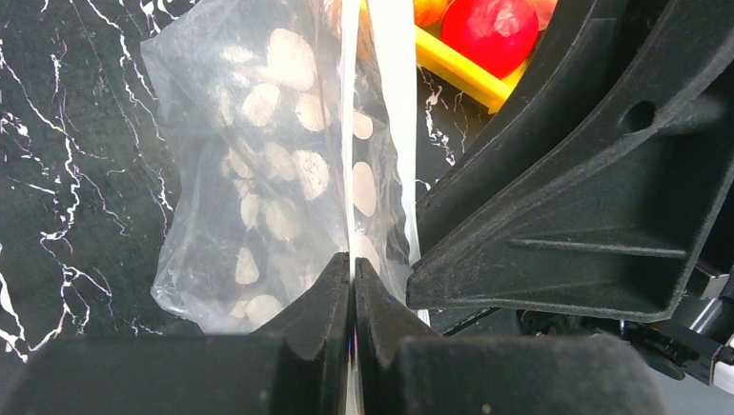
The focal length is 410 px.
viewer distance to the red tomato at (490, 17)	13.0 inches
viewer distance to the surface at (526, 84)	5.6 inches
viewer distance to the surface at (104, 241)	12.5 inches
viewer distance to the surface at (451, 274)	4.9 inches
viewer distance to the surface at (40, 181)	11.9 inches
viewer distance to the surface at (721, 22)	3.6 inches
